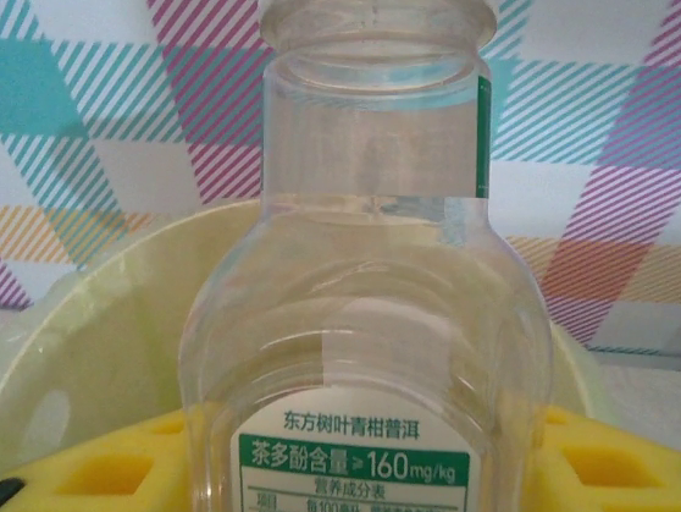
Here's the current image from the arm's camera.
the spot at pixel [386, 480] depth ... 6 cm.
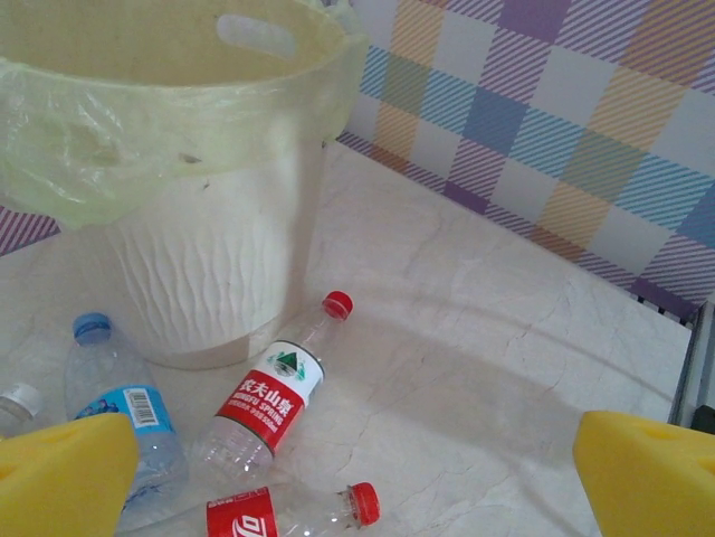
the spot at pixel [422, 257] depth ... 63 cm.
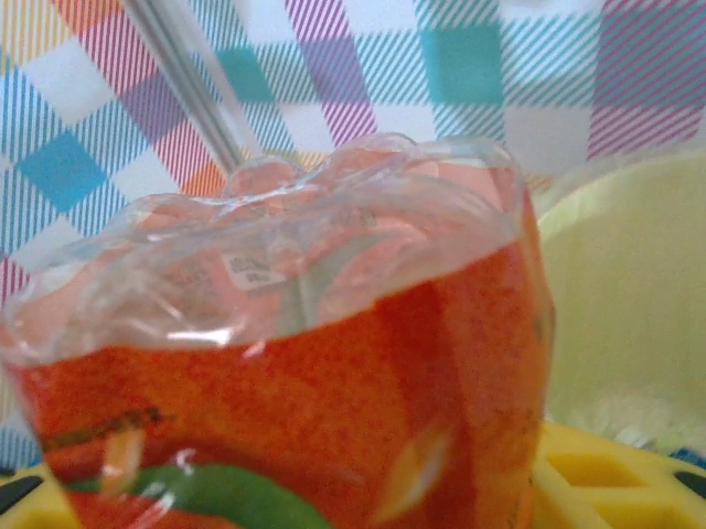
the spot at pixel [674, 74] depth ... 37 cm.
